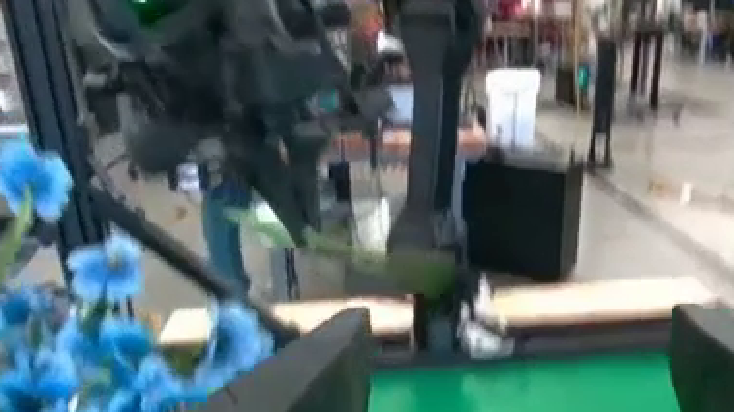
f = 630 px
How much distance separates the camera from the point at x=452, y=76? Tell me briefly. Roughly 61.8 cm from the viewpoint.
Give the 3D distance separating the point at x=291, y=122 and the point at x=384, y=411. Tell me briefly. Roughly 34.2 cm.
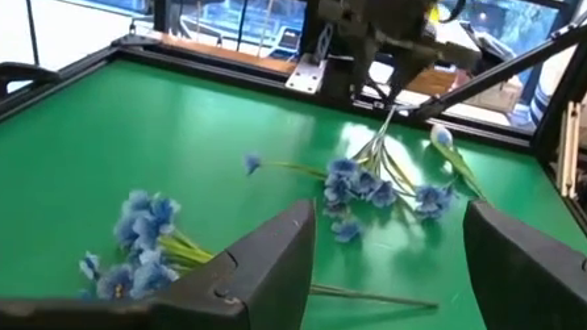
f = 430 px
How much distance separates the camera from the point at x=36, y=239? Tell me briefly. Roughly 38.2 cm from the viewpoint.
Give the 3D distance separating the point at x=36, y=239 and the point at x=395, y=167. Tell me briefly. Roughly 39.9 cm.
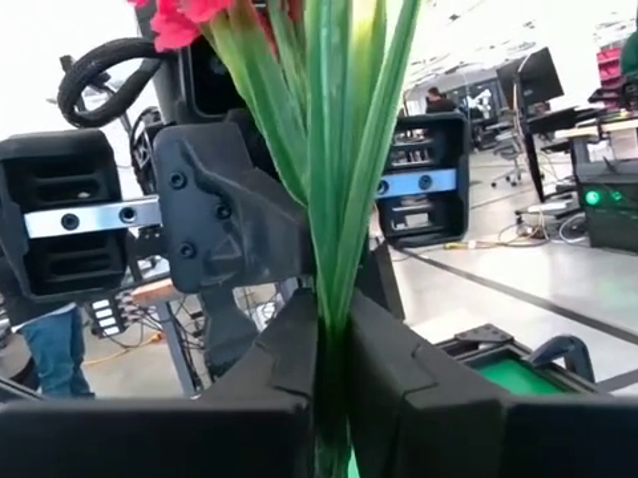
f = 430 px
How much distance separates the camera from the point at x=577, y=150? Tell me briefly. Roughly 337.9 cm from the viewpoint.
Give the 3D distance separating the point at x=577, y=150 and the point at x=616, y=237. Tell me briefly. Roughly 74.5 cm.
